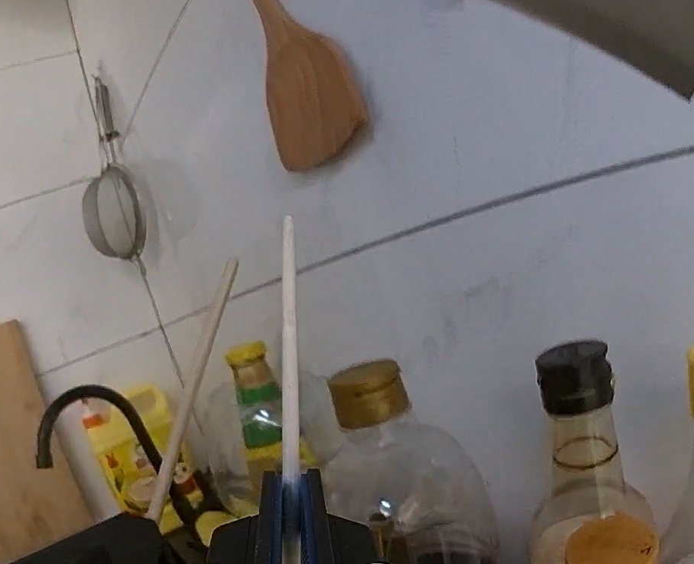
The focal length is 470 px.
farther from camera (the spot at pixel 443,507 vs the spot at pixel 318,97) ... spot at pixel 318,97
farther from camera (the spot at pixel 176,298 vs the spot at pixel 117,536) ... spot at pixel 176,298
farther from camera (the spot at pixel 558,402 vs the spot at pixel 111,522) ... spot at pixel 558,402
the spot at pixel 385,330 distance to camera (inches) ... 13
direct distance the spot at pixel 117,536–the spot at pixel 443,507 (inches) ... 5
